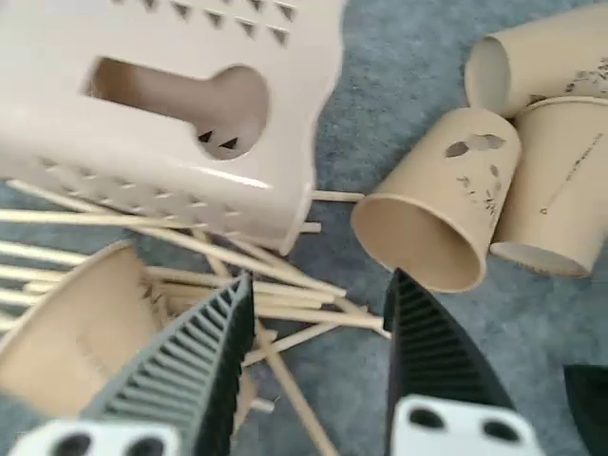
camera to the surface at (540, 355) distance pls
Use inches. 10.0 in
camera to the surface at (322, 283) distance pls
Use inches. 9.7 in
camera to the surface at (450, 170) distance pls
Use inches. 8.6 in
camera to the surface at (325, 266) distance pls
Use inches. 9.9 in
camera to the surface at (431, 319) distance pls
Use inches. 4.2 in
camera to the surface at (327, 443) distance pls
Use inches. 8.8 in
